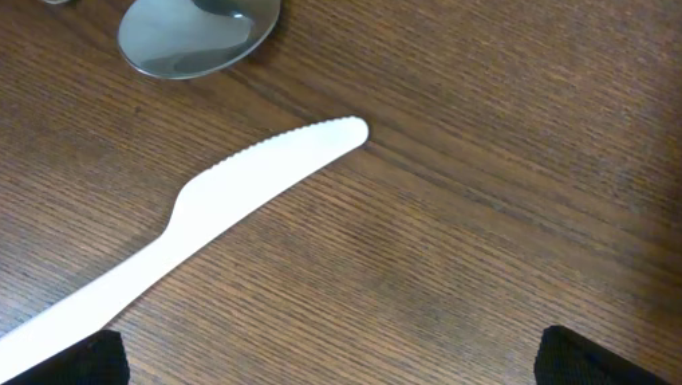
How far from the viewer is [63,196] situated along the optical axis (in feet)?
0.53

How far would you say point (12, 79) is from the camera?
0.17 meters

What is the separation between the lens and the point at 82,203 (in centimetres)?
16.2

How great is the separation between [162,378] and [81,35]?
0.13m

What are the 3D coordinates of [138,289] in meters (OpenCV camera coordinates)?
(-0.074, 0.036, 0.158)

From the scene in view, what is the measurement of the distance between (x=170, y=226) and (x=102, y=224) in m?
0.03

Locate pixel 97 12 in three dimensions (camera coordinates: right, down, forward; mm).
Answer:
(-95, -70, 167)

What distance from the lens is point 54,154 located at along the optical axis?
0.535 feet

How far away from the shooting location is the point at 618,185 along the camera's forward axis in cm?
16.3

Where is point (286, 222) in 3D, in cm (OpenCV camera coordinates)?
(-2.0, 1.1, 16.1)

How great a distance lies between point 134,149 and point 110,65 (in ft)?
0.11

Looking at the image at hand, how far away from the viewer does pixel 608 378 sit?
2.83 inches

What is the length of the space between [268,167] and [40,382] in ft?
0.34

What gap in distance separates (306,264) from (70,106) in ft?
0.36

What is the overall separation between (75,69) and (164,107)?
38 millimetres

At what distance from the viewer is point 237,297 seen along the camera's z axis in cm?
15.9

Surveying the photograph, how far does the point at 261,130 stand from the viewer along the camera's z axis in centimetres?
16.4

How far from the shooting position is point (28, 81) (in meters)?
0.17
